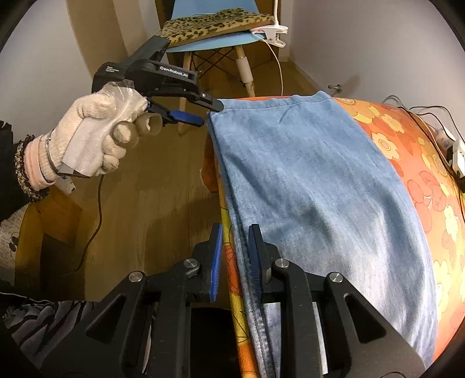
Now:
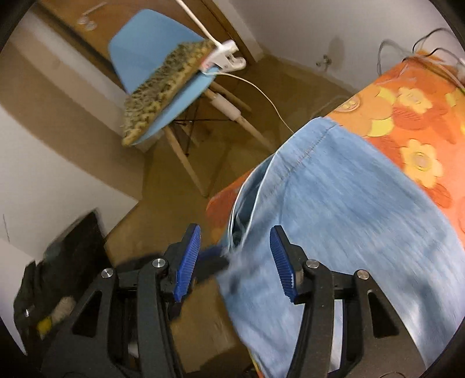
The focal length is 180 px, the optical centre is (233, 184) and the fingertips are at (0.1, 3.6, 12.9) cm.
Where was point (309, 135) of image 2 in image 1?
[314, 97]
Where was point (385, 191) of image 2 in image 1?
[358, 139]
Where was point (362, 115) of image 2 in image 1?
[352, 108]
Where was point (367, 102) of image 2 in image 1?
[359, 106]
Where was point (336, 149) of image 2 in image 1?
[330, 108]
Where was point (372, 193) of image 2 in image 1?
[348, 135]
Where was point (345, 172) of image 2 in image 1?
[332, 119]
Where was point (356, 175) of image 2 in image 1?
[340, 124]
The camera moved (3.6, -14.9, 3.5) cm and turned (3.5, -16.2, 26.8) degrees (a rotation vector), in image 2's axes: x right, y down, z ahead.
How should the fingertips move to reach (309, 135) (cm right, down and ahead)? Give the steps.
In image 1: (314, 97)
Lens distortion: too large to triangulate
Depth ≈ 20.7 cm
Right of the camera ≈ 9.7 cm
Down from the camera ≈ -6.1 cm
From the fingertips = (right, down, depth) − fingertips = (9.7, -6.1, 20.7) − (0.1, 3.6, 12.9) = (9.6, -9.7, 7.8) cm
Between the fingers? no
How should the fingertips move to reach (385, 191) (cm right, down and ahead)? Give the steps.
In image 1: (358, 139)
Lens distortion: too large to triangulate
Depth ≈ 12.7 cm
Right of the camera ≈ 14.7 cm
Down from the camera ≈ 0.7 cm
From the fingertips = (right, down, depth) − fingertips = (14.7, 0.7, 12.7) − (0.1, 3.6, 12.9) = (14.6, -2.9, -0.2) cm
Between the fingers? no
